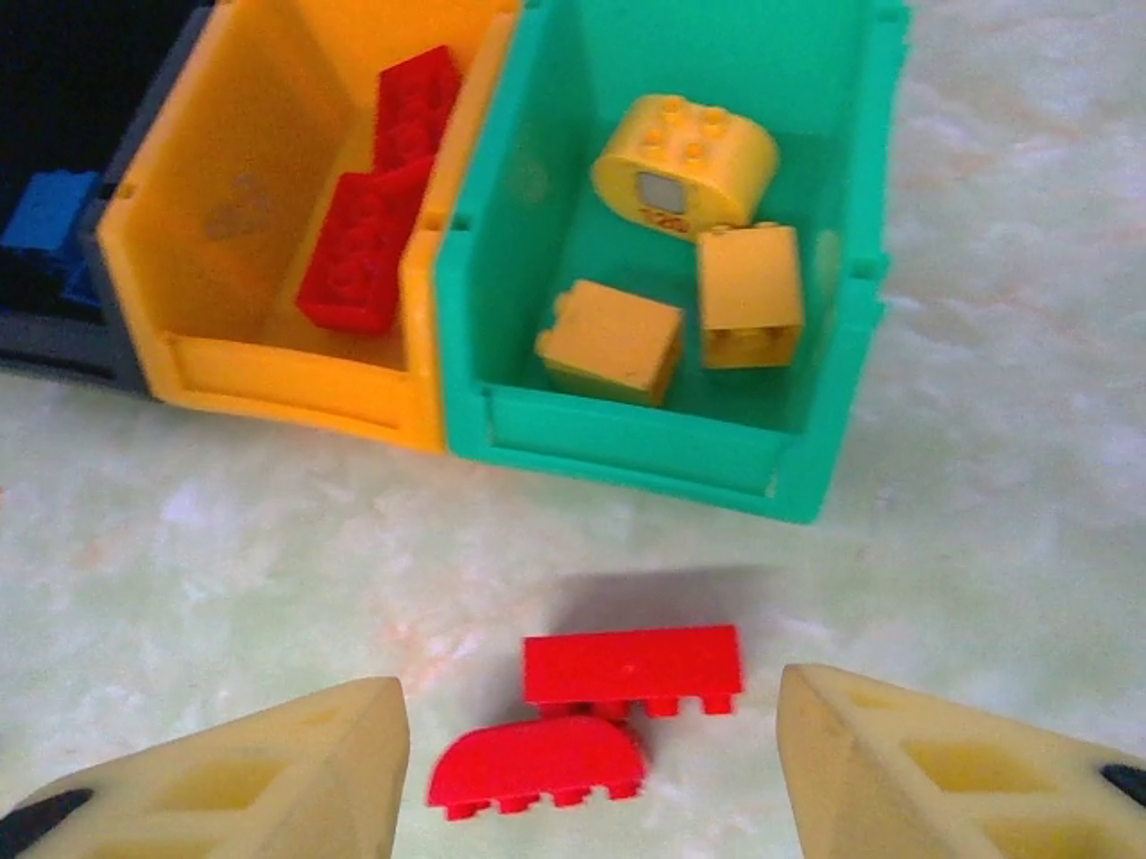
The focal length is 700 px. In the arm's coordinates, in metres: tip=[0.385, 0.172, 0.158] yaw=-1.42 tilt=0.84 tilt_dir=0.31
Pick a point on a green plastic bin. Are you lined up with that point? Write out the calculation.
Green plastic bin: pixel (745, 439)
Where the gripper would land if lowered vertically: (662, 711)
Gap right in the picture ≈ 0.030 m
Gap up in the picture ≈ 0.073 m
Picture right, in the arm's axes = (cos(yaw), sin(yaw)) = (cos(-1.42), sin(-1.42)) = (0.150, -0.989)
Picture up, in the arm's axes = (-sin(yaw), cos(yaw)) = (0.989, 0.150)
Move = gap right * picture right + gap up * picture up = 0.030 * (0.150, -0.989) + 0.073 * (0.989, 0.150) = (0.077, -0.019) m
Target = tip + move = (0.385, 0.172) + (0.077, -0.019) = (0.462, 0.153) m
Distance to move = sqrt(0.077^2 + (-0.019)^2) = 0.079 m
Lined up (within 0.02 m)? 0.079 >= 0.02, so no
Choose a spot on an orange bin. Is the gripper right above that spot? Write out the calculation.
Orange bin: pixel (208, 228)
Where the gripper would land if lowered vertically: (662, 711)
Gap right in the picture ≈ -0.156 m
Gap up in the picture ≈ 0.171 m
Picture right, in the arm's axes = (cos(yaw), sin(yaw)) = (cos(-1.42), sin(-1.42)) = (0.150, -0.989)
Picture up, in the arm's axes = (-sin(yaw), cos(yaw)) = (0.989, 0.150)
Move = gap right * picture right + gap up * picture up = -0.156 * (0.150, -0.989) + 0.171 * (0.989, 0.150) = (0.146, 0.180) m
Target = tip + move = (0.385, 0.172) + (0.146, 0.180) = (0.531, 0.352) m
Distance to move = sqrt(0.146^2 + 0.180^2) = 0.232 m
Lined up (within 0.02 m)? 0.232 >= 0.02, so no
